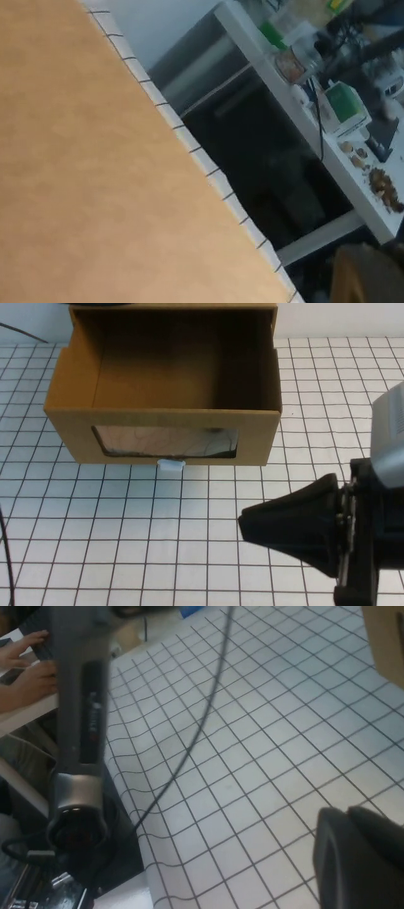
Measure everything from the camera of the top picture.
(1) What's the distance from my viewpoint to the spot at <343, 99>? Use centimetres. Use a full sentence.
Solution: The spot at <343, 99> lies at roughly 117.2 centimetres from the camera.
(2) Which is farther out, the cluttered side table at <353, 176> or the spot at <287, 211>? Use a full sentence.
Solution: Between the cluttered side table at <353, 176> and the spot at <287, 211>, the object deeper in the scene is the spot at <287, 211>.
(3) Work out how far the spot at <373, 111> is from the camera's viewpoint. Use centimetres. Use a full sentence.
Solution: Looking through the camera, the spot at <373, 111> is about 145.6 centimetres away.
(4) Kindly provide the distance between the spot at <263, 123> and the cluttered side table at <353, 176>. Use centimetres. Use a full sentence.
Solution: The Euclidean distance from the spot at <263, 123> to the cluttered side table at <353, 176> measures 50.5 centimetres.
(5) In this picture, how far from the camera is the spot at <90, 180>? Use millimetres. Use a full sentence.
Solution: From the lens, the spot at <90, 180> is about 181 millimetres away.
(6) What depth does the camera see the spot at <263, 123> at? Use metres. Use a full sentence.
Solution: The spot at <263, 123> lies at roughly 1.627 metres from the camera.
